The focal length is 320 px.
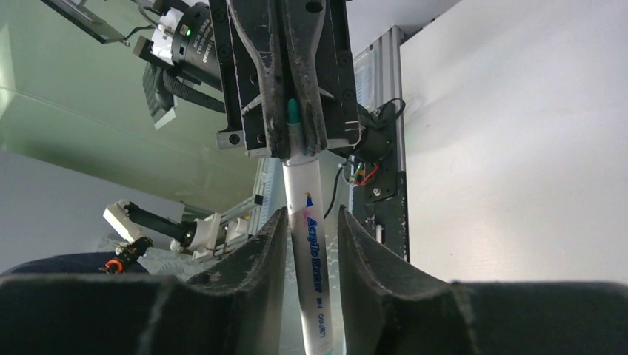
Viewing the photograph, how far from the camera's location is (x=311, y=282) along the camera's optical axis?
126 mm

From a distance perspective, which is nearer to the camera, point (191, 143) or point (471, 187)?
point (471, 187)

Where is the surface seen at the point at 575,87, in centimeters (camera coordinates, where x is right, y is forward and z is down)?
(30.2, 36.8, -10.5)

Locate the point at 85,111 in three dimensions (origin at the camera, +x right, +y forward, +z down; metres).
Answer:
(-1.068, 1.460, -0.307)

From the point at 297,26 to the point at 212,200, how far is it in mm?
2149

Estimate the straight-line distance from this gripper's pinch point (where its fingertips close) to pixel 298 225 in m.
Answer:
0.03

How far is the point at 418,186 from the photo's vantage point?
19.85 inches

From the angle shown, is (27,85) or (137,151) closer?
(27,85)

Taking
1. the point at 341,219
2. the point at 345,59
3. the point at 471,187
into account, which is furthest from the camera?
the point at 471,187

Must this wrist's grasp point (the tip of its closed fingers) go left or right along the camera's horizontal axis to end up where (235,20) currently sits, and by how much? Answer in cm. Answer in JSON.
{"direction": "left", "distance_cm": 3.3}

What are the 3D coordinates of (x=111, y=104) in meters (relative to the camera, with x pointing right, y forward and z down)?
(-0.925, 1.427, -0.329)

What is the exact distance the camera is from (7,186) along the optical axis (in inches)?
63.20

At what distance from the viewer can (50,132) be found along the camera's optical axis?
1586 mm

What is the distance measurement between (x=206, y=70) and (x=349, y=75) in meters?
0.13

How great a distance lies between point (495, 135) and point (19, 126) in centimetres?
204.7

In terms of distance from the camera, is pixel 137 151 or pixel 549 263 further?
pixel 137 151

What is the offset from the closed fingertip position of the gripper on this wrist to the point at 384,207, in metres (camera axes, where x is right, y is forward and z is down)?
(0.117, 0.393, 0.034)

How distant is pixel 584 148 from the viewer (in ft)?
1.12

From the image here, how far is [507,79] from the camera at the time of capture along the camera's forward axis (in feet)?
1.45

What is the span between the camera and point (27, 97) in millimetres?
1396

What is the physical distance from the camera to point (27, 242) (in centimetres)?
156.0

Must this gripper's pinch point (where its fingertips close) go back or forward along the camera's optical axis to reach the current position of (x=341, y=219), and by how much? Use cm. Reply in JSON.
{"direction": "back", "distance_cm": 2.3}

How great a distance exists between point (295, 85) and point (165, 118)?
2.760 ft

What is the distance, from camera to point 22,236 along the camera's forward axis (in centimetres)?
156.0

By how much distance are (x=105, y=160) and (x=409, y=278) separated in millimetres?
2095

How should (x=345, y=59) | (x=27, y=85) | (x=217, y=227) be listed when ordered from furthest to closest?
(x=27, y=85)
(x=217, y=227)
(x=345, y=59)

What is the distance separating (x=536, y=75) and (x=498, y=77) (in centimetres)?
5.1
